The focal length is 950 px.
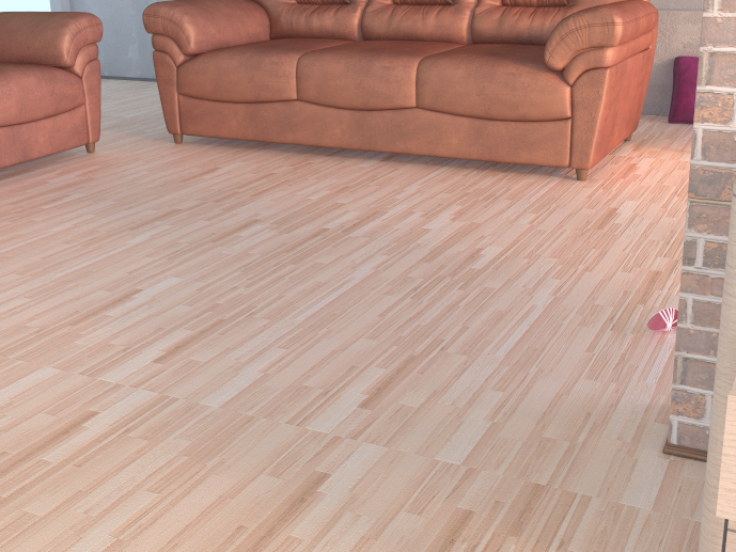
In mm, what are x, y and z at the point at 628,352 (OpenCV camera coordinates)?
(583, 171, 2138)

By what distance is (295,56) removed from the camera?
13.2ft

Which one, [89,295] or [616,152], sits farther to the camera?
[616,152]

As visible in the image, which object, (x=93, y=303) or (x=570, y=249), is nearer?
(x=93, y=303)

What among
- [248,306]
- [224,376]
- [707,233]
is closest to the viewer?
[707,233]

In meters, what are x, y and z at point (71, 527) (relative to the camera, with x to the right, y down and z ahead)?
(-0.48, 0.40, 1.54)

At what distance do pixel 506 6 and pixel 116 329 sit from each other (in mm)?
2657

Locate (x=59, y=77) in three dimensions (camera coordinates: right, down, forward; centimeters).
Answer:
(-131, -85, 398)

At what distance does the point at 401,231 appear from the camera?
10.0ft

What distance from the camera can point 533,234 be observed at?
9.82ft

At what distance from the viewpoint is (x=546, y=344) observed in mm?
2189

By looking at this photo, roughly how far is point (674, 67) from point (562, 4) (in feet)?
3.04

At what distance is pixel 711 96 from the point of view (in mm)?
1504

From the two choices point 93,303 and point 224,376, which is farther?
point 93,303

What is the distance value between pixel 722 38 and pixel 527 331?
3.13 ft

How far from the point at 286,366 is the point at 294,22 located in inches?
114

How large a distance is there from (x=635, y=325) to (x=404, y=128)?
1805 millimetres

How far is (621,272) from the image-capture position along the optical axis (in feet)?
8.66

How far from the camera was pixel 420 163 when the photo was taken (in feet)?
13.0

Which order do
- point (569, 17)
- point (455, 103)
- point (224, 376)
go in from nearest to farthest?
point (224, 376)
point (569, 17)
point (455, 103)

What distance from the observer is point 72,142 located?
13.5ft

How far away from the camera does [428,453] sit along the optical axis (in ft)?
5.71

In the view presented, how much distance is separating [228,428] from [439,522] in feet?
1.63
